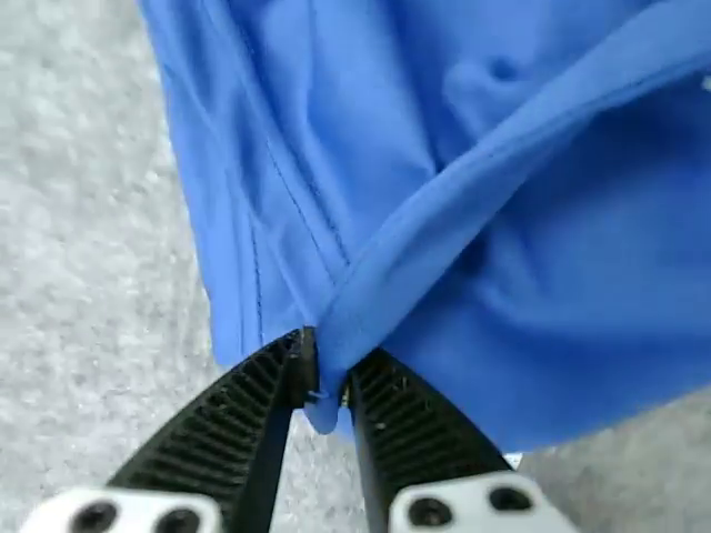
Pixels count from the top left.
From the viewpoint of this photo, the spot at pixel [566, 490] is 16 centimeters away.
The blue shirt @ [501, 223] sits 14 centimeters from the camera.
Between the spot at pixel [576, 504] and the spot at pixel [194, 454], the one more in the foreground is the spot at pixel [194, 454].
